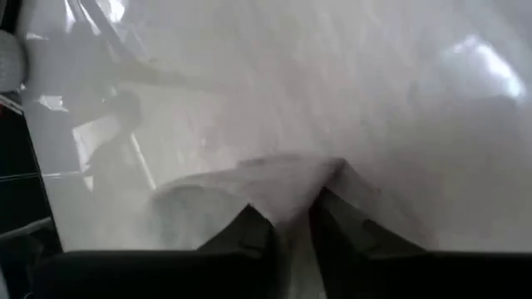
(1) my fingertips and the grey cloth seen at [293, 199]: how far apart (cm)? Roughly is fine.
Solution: 2
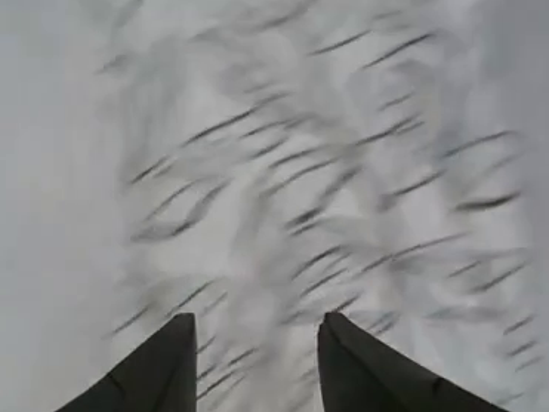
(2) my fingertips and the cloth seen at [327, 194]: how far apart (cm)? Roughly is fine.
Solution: 12
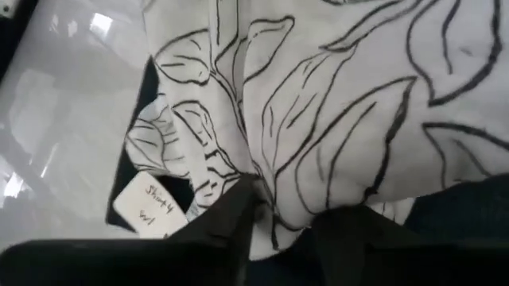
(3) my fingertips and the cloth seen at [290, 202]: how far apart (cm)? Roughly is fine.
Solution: 2
